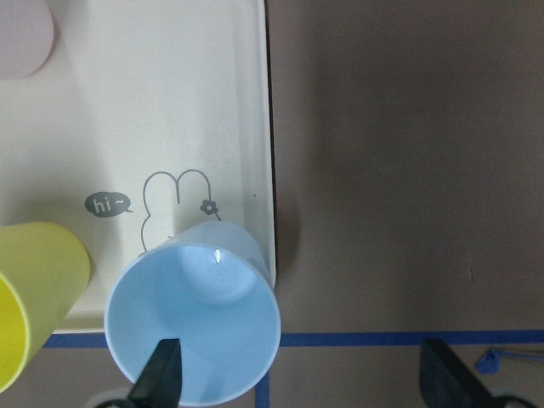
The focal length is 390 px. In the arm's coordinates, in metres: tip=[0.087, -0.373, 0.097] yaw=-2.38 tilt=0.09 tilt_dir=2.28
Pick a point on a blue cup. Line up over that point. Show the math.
Blue cup: at (199, 289)
Where the gripper would land: (293, 265)
Offset right in the image: about -0.058 m
Offset up in the image: about -0.011 m
Image right, in the arm's axes = (cos(yaw), sin(yaw)) = (cos(-2.38), sin(-2.38)) = (-0.724, -0.690)
Image up, in the arm's axes = (-sin(yaw), cos(yaw)) = (0.690, -0.724)
Move = offset right * image right + offset up * image up = -0.058 * (-0.724, -0.690) + (-0.011) * (0.690, -0.724) = (0.034, 0.048) m
Target = tip + move = (0.087, -0.373) + (0.034, 0.048) = (0.121, -0.325) m
Distance to move = sqrt(0.034^2 + 0.048^2) = 0.059 m
Lined up already (within 0.02 m)? 0.059 >= 0.02, so no
